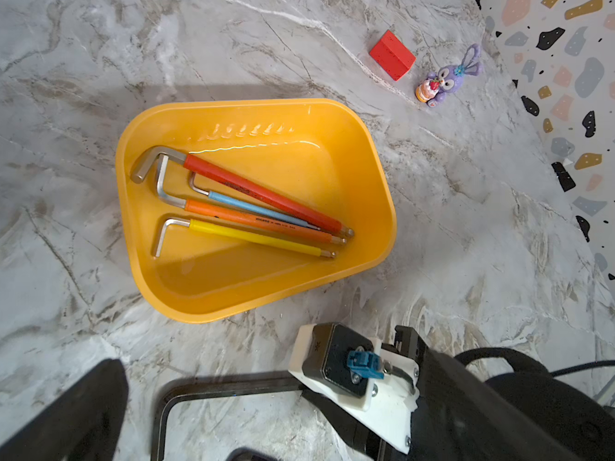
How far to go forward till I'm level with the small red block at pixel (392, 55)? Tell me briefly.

Approx. 408 mm.

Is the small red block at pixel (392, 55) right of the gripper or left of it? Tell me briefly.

My answer: right.

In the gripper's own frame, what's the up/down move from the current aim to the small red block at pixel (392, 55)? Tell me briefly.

Looks like 58 mm up.

